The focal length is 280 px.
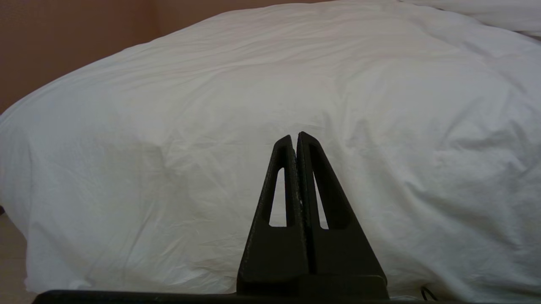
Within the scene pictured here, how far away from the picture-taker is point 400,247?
446 millimetres

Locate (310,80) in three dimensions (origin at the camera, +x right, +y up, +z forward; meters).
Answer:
(0.071, 0.140, 0.513)

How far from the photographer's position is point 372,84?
0.491 meters

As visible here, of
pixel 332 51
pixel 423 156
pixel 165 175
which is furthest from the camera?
pixel 332 51

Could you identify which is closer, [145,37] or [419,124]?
[419,124]

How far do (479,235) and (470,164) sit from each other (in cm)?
12.7

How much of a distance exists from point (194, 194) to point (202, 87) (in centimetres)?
21.0

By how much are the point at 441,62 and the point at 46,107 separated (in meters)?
0.793

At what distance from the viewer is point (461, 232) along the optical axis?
44.9cm

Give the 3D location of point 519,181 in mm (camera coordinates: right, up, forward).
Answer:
(390, -41, 430)

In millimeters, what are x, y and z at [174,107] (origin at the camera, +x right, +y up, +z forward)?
(-178, 88, 502)

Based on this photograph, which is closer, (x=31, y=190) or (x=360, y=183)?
(x=360, y=183)

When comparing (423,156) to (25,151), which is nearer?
(423,156)

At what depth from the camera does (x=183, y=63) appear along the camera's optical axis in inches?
26.31

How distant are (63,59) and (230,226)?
1.645 meters

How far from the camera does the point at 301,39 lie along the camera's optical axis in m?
0.806

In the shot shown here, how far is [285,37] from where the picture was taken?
0.850 meters

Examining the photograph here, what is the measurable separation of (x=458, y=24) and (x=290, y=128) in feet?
2.436

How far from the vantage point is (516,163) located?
424 millimetres

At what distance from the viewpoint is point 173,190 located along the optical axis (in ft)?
1.572

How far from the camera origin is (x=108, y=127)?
49.1 cm

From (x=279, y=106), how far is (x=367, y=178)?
188 mm

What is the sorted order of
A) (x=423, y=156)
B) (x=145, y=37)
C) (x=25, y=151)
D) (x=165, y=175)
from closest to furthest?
1. (x=423, y=156)
2. (x=165, y=175)
3. (x=25, y=151)
4. (x=145, y=37)
